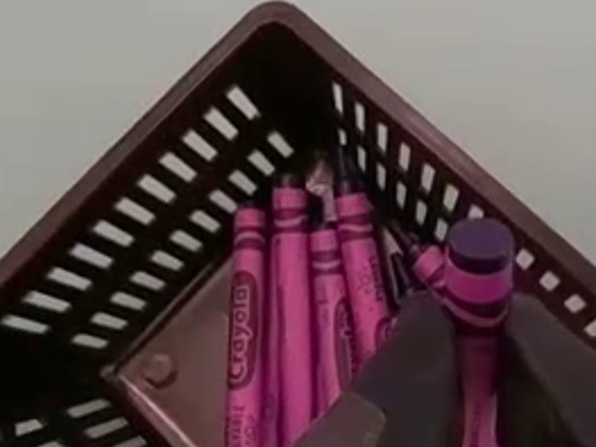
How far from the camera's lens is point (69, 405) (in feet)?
0.626

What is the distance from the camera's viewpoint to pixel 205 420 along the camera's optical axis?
200 mm

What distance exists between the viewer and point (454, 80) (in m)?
0.207

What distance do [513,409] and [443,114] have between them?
0.431ft

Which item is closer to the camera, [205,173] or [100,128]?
[205,173]

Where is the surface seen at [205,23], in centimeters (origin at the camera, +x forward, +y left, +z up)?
(21.8, 2.6, 5.8)

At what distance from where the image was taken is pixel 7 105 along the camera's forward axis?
0.720ft

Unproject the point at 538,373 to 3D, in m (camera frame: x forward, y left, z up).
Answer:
(0.077, -0.026, -0.016)

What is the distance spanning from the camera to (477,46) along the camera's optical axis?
0.682ft

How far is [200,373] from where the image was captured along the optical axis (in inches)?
7.96

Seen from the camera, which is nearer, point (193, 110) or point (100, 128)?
point (193, 110)

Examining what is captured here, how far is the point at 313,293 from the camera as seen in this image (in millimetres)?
174

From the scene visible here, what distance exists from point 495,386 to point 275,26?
84 mm

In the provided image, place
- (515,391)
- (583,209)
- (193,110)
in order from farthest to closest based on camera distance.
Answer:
(583,209), (193,110), (515,391)

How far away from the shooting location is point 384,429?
67 millimetres

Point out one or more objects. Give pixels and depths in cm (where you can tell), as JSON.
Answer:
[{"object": "purple crayon", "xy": [474, 336], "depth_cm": 9.3}, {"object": "black tray", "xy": [39, 302]}]

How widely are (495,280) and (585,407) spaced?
0.024 meters

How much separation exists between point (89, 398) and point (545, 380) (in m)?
0.149
